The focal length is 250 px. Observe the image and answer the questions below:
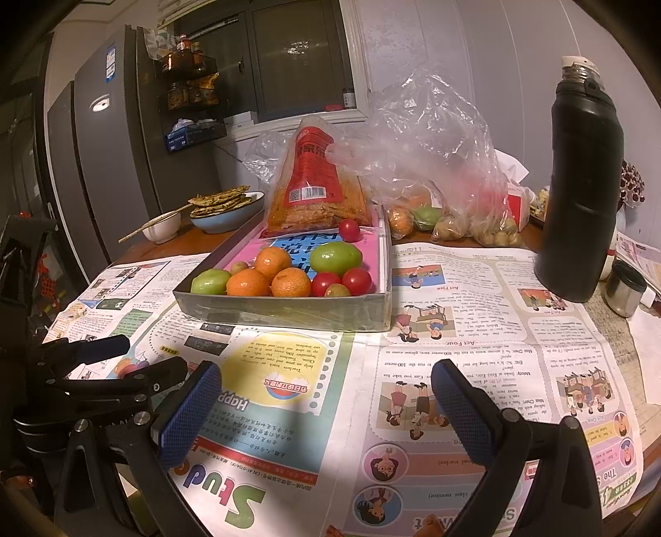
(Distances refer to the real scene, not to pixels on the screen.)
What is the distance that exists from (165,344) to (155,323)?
0.054 metres

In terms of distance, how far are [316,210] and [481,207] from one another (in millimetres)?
247

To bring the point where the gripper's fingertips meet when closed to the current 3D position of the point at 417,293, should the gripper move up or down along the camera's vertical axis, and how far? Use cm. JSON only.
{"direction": "up", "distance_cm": 3.2}

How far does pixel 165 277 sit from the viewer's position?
0.367 meters

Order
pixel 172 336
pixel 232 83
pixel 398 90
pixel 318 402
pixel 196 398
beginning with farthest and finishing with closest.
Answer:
pixel 232 83 > pixel 398 90 > pixel 172 336 > pixel 318 402 > pixel 196 398

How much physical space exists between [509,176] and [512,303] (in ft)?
0.998

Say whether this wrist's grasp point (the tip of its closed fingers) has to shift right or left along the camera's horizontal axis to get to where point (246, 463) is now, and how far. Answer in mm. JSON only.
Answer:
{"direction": "left", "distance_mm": 54}

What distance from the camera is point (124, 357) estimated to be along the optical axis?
212mm

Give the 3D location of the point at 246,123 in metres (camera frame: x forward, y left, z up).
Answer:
(1.180, 0.471, 0.952)

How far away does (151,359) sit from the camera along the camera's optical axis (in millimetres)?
211

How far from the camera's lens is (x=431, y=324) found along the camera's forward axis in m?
0.215

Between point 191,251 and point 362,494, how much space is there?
19.10 inches

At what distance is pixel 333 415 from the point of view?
0.158 metres

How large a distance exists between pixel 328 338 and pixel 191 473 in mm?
159

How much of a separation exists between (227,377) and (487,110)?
1487 millimetres

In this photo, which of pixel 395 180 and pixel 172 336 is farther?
pixel 395 180

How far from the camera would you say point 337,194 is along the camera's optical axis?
1.251 feet

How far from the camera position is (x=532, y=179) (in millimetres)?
685

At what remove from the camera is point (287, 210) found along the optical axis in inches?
15.35

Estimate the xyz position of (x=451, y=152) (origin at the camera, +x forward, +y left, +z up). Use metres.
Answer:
(0.265, -0.160, 0.177)

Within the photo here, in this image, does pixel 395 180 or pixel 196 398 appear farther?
pixel 395 180

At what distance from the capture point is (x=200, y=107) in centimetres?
90.1

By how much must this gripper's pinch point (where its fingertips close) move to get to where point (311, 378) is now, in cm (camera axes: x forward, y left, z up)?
(5.7, 1.4, -3.2)

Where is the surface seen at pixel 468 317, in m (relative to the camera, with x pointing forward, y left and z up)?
(0.212, -0.132, -0.027)

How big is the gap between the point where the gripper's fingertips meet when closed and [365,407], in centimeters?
6.0

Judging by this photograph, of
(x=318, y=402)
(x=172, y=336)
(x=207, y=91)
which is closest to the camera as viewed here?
(x=318, y=402)

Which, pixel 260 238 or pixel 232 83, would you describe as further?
pixel 232 83
